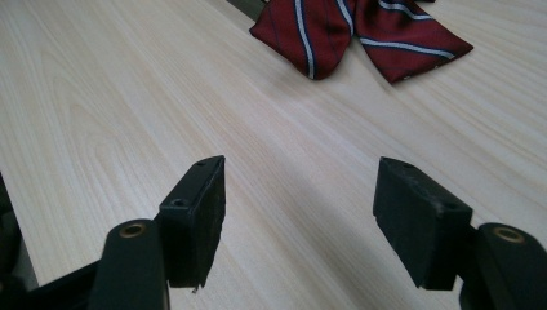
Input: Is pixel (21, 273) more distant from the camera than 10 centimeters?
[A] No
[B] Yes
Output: [B] Yes
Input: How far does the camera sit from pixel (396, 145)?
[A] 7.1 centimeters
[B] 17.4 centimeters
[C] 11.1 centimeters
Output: [B] 17.4 centimeters
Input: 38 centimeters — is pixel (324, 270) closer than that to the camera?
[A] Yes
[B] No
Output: [A] Yes
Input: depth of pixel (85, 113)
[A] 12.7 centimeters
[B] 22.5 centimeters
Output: [B] 22.5 centimeters
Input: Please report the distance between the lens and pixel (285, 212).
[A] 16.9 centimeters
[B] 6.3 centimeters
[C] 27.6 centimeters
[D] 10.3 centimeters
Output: [A] 16.9 centimeters
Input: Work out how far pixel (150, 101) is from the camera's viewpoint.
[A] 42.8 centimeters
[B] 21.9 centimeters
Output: [B] 21.9 centimeters
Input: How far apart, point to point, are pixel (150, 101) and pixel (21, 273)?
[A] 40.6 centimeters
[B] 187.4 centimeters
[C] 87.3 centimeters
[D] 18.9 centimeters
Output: [D] 18.9 centimeters
